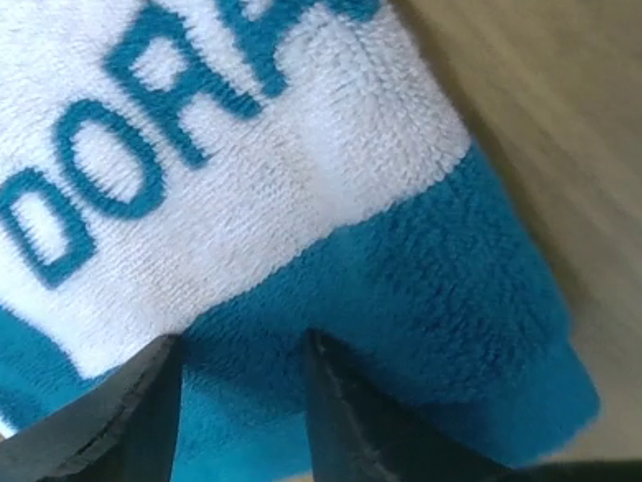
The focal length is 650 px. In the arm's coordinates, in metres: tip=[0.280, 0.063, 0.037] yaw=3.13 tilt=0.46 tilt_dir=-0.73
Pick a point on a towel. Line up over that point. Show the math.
Towel: pixel (81, 111)
Where the gripper would land: (252, 331)
Error right in the picture ≈ -0.037 m
Error up in the picture ≈ 0.051 m
Picture right, in the arm's axes = (cos(yaw), sin(yaw)) = (cos(3.13), sin(3.13)) = (-1.000, 0.012)
Picture up, in the arm's axes = (-sin(yaw), cos(yaw)) = (-0.012, -1.000)
Move = error right × picture right + error up × picture up = -0.037 × (-1.000, 0.012) + 0.051 × (-0.012, -1.000) = (0.036, -0.051) m
Target = tip + move = (0.280, 0.063) + (0.036, -0.051) = (0.316, 0.012) m
Distance to move = √(0.036² + (-0.051)²) = 0.062 m
Lined up before moving (within 0.02 m)? 0.062 ≥ 0.02, so no
